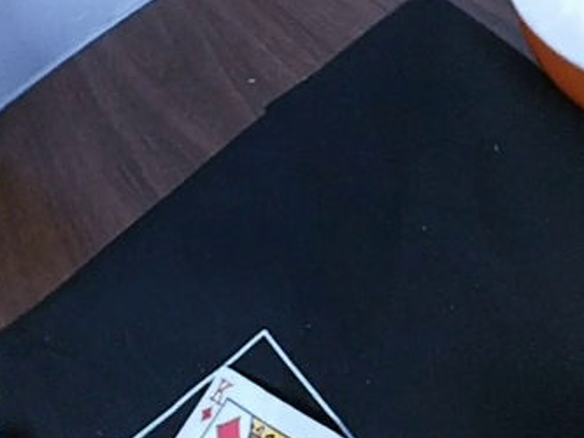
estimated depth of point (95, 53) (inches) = 13
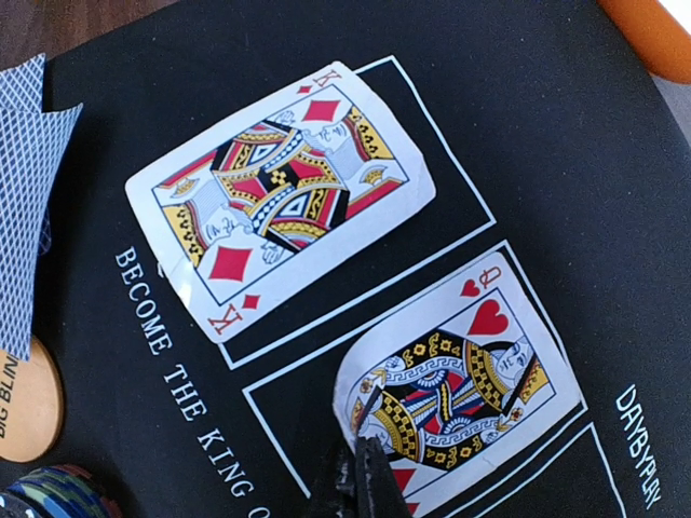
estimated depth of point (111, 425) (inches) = 4
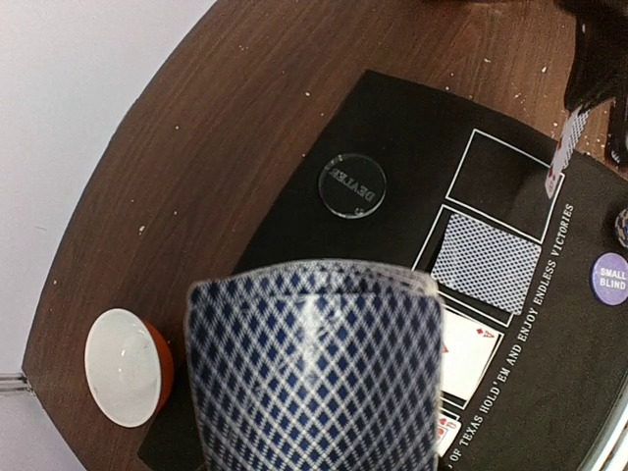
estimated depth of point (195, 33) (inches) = 17
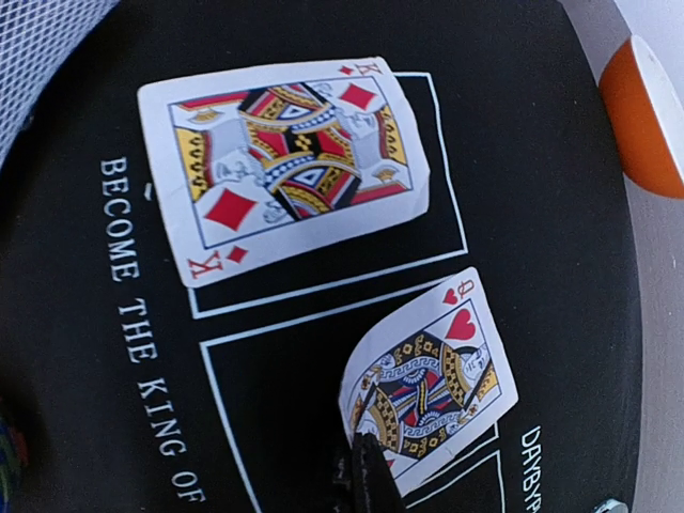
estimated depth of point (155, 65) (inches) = 4
